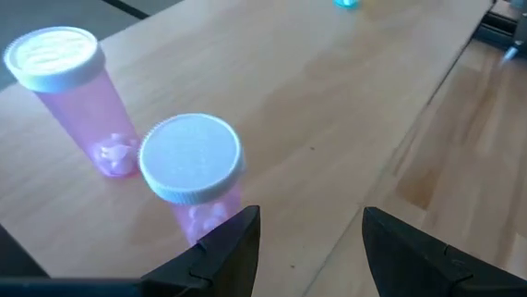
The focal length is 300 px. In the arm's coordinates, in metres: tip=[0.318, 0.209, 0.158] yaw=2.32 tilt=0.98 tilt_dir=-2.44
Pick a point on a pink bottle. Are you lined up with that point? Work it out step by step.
Pink bottle: pixel (54, 56)
Where the gripper would land if it went straight down: (308, 248)
Error right in the picture ≈ -0.088 m
Error up in the picture ≈ 0.035 m
Picture right, in the arm's axes = (cos(yaw), sin(yaw)) = (cos(2.32), sin(2.32)) = (-0.681, 0.732)
Picture up, in the arm's axes = (-sin(yaw), cos(yaw)) = (-0.732, -0.681)
Move = error right × picture right + error up × picture up = -0.088 × (-0.681, 0.732) + 0.035 × (-0.732, -0.681) = (0.034, -0.088) m
New position = tip + move = (0.318, 0.209) + (0.034, -0.088) = (0.352, 0.121) m
Distance to move = √(0.034² + (-0.088)²) = 0.094 m
Lined up (within 0.02 m)? 0.094 ≥ 0.02, so no
